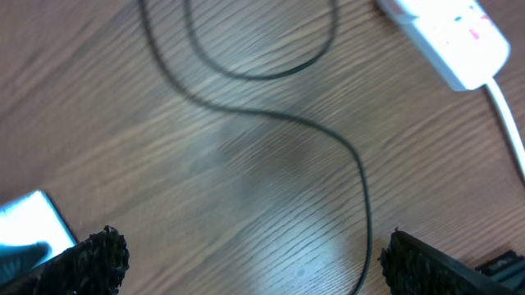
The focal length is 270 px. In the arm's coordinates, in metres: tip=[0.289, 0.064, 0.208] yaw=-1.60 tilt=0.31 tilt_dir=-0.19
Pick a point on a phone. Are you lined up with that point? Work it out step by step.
Phone: at (34, 224)
Spot straight below the gripper: (251, 154)
Error right in the picture ≈ -0.256 m
Error up in the picture ≈ -0.083 m
Picture right, in the arm's axes = (cos(yaw), sin(yaw)) = (cos(-1.60), sin(-1.60)) = (-0.029, -1.000)
Picture up, in the arm's axes = (-sin(yaw), cos(yaw)) = (1.000, -0.029)
Move = error right · picture right + error up · picture up = -0.256 · (-0.029, -1.000) + (-0.083) · (1.000, -0.029) = (-0.076, 0.258) m
Target = tip + move = (0.289, 0.064) + (-0.076, 0.258) = (0.213, 0.322) m
Distance to move = √((-0.076)² + 0.258²) = 0.269 m
Lined up (within 0.02 m)? 0.269 ≥ 0.02, so no
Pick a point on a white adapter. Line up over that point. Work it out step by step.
White adapter: at (449, 27)
Spot straight below the gripper: (251, 154)
Error right in the picture ≈ 0.205 m
Error up in the picture ≈ 0.136 m
Picture right, in the arm's axes = (cos(yaw), sin(yaw)) = (cos(-1.60), sin(-1.60)) = (-0.029, -1.000)
Picture up, in the arm's axes = (-sin(yaw), cos(yaw)) = (1.000, -0.029)
Move = error right · picture right + error up · picture up = 0.205 · (-0.029, -1.000) + 0.136 · (1.000, -0.029) = (0.130, -0.209) m
Target = tip + move = (0.289, 0.064) + (0.130, -0.209) = (0.419, -0.145) m
Distance to move = √(0.130² + (-0.209)²) = 0.246 m
Lined up before the move (within 0.02 m)? 0.246 ≥ 0.02, so no
